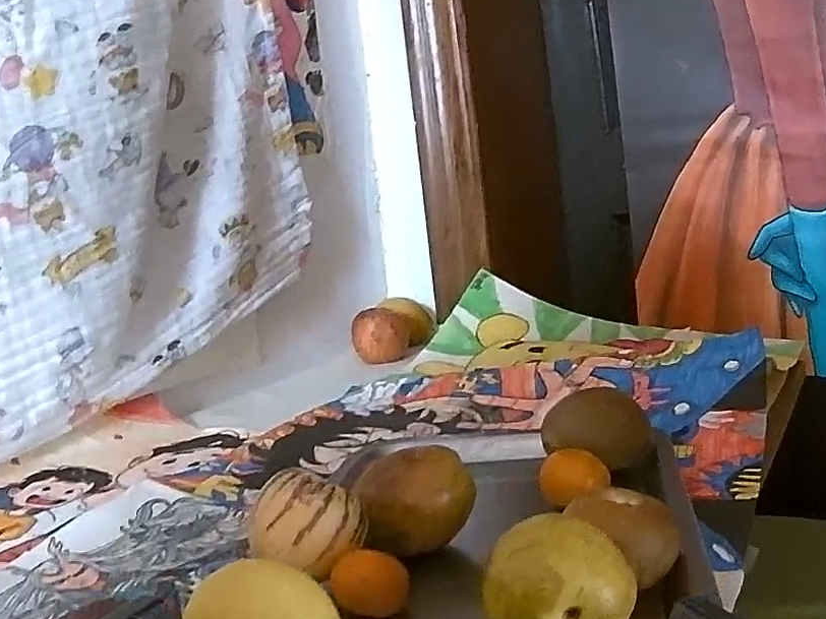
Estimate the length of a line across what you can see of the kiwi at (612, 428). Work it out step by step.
Actual size ~ 6.3 cm
Edges: (549, 412), (653, 440)
Size in pixels = sqrt((653 - 549)**2 + (440 - 412)**2) = 108 px
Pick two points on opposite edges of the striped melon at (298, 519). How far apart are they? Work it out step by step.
Actual size ~ 4.9 cm
Edges: (256, 504), (363, 542)
Size in pixels = sqrt((363 - 256)**2 + (542 - 504)**2) = 114 px
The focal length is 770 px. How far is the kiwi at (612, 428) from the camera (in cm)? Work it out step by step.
Depth = focal length * actual size / size in pixels = 770 * 6.3 / 108 = 44.9 cm
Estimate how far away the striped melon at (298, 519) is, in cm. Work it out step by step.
Depth = focal length * actual size / size in pixels = 770 * 4.9 / 114 = 33.1 cm
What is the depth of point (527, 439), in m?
0.486
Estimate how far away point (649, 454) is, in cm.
43.2
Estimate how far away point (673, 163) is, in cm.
89.1
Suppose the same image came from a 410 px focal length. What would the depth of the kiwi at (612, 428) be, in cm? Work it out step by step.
Depth = focal length * actual size / size in pixels = 410 * 6.3 / 108 = 23.9 cm
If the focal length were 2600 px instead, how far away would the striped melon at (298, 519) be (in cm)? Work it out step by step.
Depth = focal length * actual size / size in pixels = 2600 * 4.9 / 114 = 111.8 cm
